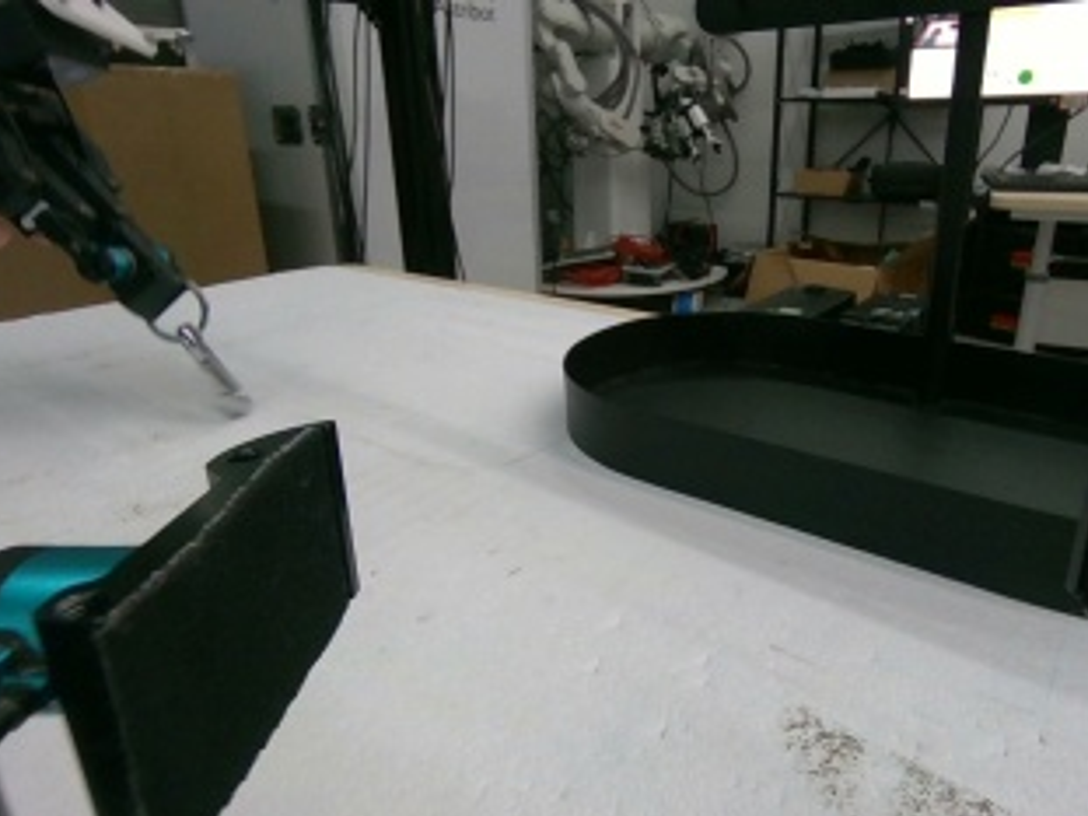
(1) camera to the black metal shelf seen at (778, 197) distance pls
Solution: 355.1 centimetres
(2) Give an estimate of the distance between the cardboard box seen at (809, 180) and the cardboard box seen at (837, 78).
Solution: 60.8 centimetres
